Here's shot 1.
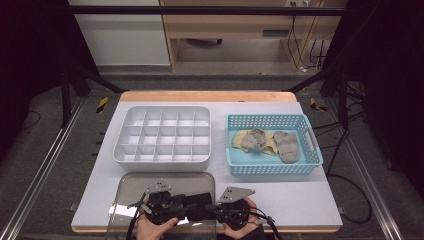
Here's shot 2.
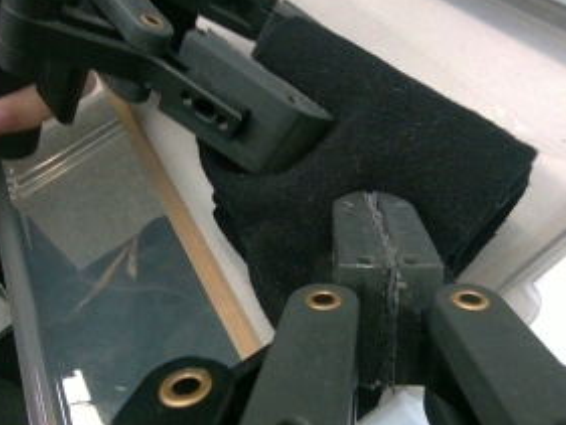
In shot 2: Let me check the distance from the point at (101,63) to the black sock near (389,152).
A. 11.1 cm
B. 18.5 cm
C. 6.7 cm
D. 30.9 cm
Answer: C
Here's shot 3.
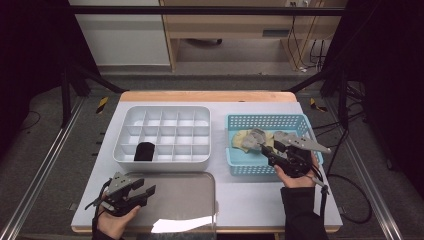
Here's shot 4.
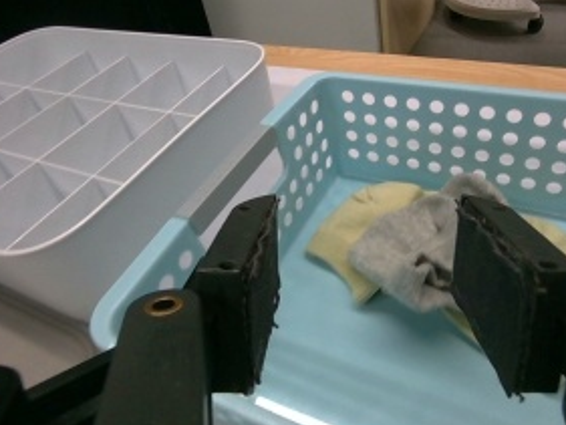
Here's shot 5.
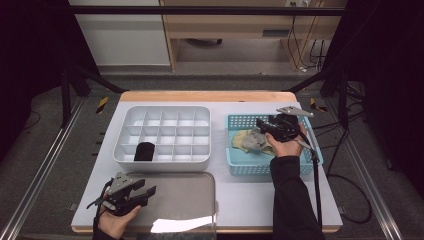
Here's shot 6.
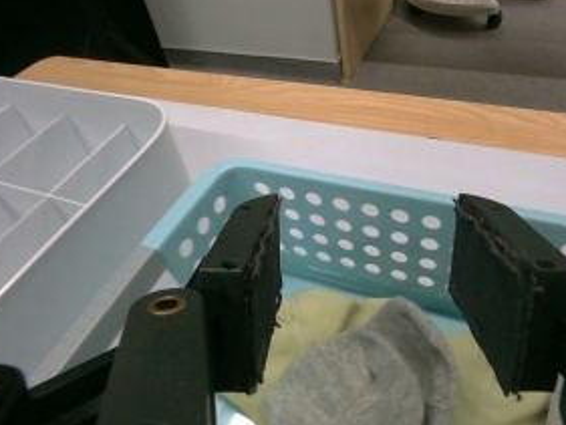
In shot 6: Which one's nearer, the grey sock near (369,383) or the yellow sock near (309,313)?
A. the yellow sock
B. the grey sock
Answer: B
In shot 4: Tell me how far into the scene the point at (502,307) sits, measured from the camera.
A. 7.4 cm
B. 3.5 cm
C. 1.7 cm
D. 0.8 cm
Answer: A
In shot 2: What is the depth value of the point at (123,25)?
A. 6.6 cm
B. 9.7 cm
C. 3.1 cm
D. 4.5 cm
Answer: B
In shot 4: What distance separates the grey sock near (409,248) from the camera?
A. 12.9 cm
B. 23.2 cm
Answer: B
